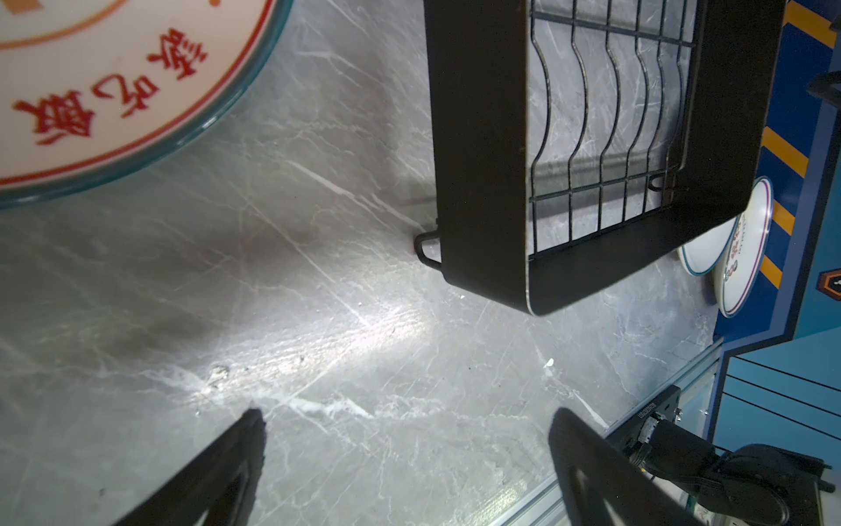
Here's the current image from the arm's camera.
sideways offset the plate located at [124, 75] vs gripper Left 8.6cm
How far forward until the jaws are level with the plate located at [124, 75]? 4.4cm
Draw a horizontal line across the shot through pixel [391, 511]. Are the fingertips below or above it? Above
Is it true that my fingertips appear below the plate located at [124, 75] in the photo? Yes
